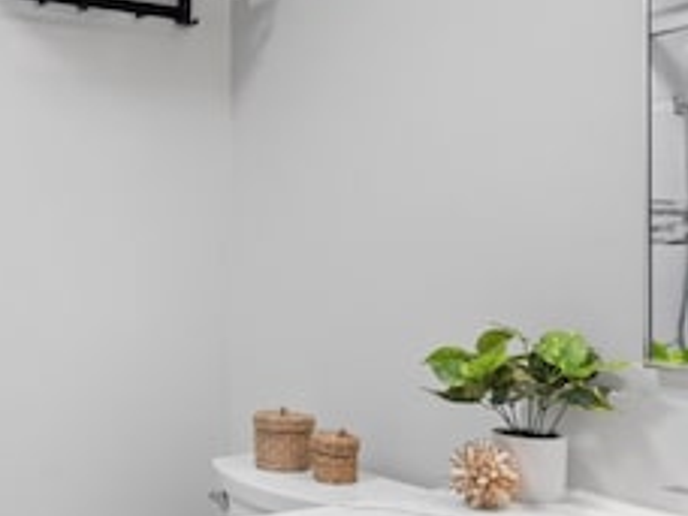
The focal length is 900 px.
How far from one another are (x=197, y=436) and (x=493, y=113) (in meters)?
1.04

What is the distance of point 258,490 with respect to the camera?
1703 millimetres

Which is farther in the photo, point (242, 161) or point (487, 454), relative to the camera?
point (242, 161)

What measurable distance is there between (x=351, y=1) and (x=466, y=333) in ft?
2.41

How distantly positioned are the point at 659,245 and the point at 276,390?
95cm

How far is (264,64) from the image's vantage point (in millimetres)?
2170

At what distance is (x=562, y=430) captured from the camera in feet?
5.21

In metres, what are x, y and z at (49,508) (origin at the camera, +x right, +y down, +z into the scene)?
(-0.65, 0.56, 1.91)

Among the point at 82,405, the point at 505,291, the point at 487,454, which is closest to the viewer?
the point at 487,454

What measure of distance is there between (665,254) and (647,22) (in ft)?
1.10

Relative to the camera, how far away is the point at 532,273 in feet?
5.33

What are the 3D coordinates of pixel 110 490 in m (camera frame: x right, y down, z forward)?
(-0.53, 0.54, 2.01)

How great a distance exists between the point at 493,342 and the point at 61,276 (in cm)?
96

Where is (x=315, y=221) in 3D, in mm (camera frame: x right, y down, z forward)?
(-72, -79, 2027)

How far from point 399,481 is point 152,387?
63 cm

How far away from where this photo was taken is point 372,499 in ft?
5.07

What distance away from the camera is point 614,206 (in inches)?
59.5

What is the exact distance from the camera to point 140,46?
2.09 m

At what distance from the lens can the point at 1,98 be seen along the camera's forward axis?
1848 mm

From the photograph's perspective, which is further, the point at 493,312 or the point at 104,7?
the point at 104,7

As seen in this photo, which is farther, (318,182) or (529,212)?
(318,182)

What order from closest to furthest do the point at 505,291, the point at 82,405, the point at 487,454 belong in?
the point at 487,454 → the point at 505,291 → the point at 82,405

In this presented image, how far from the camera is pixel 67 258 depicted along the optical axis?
1955mm
